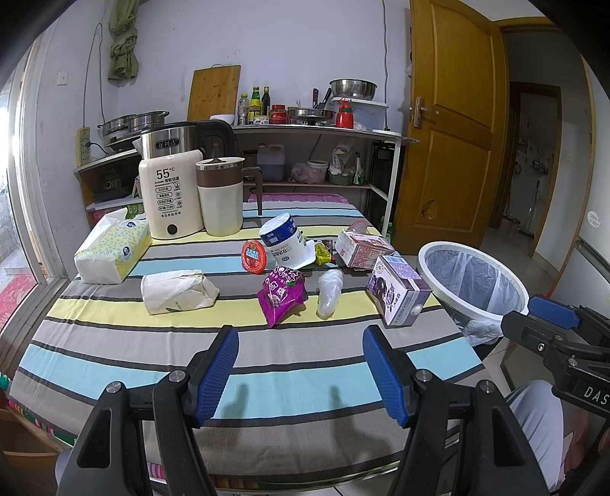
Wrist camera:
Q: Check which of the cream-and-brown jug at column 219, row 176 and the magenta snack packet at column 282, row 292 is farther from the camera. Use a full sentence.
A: Of the cream-and-brown jug at column 219, row 176 and the magenta snack packet at column 282, row 292, the one with the larger depth is the cream-and-brown jug.
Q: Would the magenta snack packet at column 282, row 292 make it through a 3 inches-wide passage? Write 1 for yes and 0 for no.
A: 1
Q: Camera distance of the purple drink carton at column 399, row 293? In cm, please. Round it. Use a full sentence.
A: The purple drink carton at column 399, row 293 is at a depth of 22 centimeters.
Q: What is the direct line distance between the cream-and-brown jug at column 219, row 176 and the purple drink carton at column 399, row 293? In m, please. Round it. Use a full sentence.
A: The distance of the cream-and-brown jug at column 219, row 176 from the purple drink carton at column 399, row 293 is about 0.32 meters.
